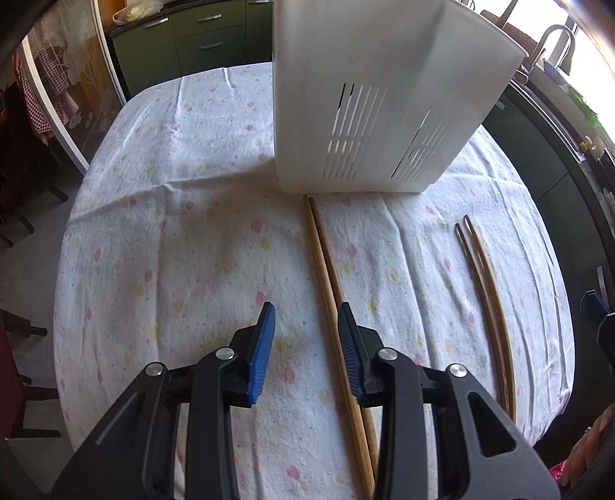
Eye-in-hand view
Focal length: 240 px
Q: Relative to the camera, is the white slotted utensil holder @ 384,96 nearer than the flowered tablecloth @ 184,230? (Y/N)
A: Y
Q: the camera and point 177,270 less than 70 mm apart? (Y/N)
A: N
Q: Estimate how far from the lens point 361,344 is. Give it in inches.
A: 3.4 in
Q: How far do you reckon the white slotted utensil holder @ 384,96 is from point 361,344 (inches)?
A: 4.6 in
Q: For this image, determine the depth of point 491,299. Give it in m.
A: 0.156 m
